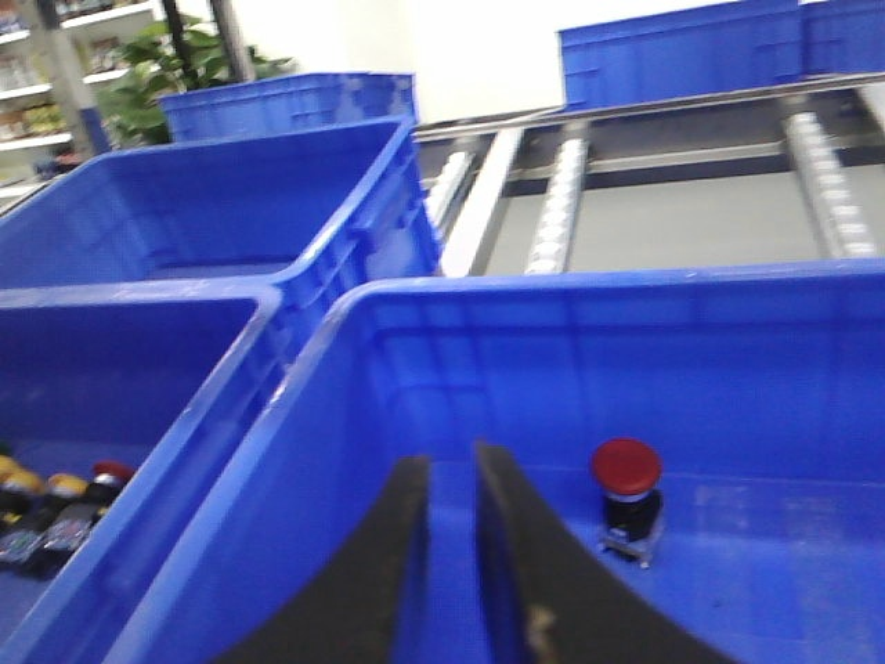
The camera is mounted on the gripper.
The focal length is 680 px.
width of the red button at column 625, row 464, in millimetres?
38mm.
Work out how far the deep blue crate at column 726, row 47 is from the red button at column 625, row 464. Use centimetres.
115.6cm.
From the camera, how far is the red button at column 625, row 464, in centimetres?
38.9cm.
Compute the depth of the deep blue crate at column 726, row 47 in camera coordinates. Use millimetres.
1286mm.
